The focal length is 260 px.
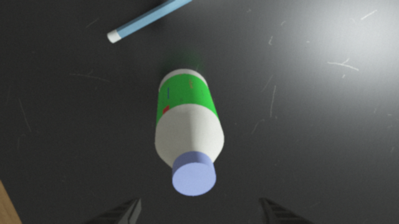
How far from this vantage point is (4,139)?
0.32m

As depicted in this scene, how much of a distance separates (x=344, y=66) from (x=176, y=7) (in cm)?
21.1

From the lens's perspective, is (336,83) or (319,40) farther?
(336,83)

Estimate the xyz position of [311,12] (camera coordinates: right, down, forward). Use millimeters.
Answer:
(121, -107, 282)

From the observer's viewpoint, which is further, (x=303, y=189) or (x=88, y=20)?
(x=303, y=189)

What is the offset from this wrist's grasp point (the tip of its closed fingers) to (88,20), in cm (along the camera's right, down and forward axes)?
(-11.0, -14.6, 10.9)

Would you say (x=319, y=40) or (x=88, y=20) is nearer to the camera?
(x=88, y=20)

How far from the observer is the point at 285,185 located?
40.3 cm

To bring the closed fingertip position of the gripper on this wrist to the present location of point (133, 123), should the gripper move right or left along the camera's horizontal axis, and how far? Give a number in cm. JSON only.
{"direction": "left", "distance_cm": 8.1}

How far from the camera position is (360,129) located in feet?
1.20

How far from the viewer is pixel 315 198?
425mm

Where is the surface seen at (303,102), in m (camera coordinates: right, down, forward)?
(0.132, -0.012, 0.335)

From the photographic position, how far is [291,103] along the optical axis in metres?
0.33

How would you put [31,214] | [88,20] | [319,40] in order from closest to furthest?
[88,20], [319,40], [31,214]

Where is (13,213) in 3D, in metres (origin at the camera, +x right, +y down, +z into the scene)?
(-1.057, 0.579, 1.497)

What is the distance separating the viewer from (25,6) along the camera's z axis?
0.827 feet

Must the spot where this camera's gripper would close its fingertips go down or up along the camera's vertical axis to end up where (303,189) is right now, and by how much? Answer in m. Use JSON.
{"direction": "down", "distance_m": 0.069}

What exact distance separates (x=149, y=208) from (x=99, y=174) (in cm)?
9.3

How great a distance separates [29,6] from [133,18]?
0.319 ft

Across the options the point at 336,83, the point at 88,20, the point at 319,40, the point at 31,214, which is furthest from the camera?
the point at 31,214

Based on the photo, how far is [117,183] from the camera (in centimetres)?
36.8

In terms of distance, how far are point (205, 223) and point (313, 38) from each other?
31.6 centimetres

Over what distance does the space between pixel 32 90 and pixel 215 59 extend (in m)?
0.21

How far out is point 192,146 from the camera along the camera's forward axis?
0.19 metres

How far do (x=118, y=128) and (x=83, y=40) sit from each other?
11.0 centimetres

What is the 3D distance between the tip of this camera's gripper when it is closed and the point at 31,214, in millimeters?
343

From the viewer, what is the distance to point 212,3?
0.879 feet
